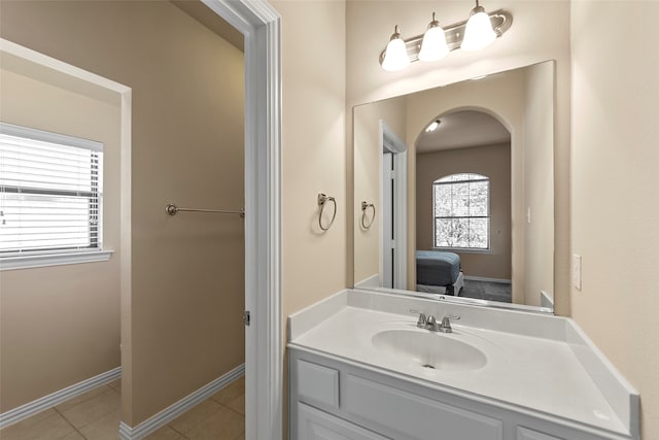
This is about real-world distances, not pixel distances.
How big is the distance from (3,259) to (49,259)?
22 cm

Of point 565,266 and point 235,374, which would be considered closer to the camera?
point 565,266

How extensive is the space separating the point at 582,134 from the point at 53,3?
8.04 feet

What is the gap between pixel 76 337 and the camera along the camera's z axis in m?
2.05

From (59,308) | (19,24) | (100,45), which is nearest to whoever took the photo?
(19,24)

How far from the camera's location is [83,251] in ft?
6.93

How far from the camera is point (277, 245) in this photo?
1.09 meters

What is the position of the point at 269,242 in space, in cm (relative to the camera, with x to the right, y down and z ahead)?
(-23, 9, 107)

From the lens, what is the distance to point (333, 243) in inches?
58.5

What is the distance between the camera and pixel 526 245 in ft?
4.12

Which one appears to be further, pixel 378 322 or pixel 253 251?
pixel 378 322

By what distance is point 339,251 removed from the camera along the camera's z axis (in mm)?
1543

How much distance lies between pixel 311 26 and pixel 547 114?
1125 mm

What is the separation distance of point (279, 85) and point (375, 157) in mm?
710

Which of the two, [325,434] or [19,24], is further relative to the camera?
[19,24]

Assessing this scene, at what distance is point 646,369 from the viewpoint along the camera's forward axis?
1.94 feet

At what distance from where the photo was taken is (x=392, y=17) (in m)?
1.47

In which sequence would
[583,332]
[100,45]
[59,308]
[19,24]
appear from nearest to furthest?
[583,332] < [19,24] < [100,45] < [59,308]

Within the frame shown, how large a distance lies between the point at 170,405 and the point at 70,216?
1580 mm

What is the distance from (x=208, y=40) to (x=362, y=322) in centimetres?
225

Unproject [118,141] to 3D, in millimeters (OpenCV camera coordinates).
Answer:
(-1784, -663, 2346)

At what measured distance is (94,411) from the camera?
1855 millimetres

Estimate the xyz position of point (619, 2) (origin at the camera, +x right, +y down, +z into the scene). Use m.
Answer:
(0.73, -0.55, 0.69)
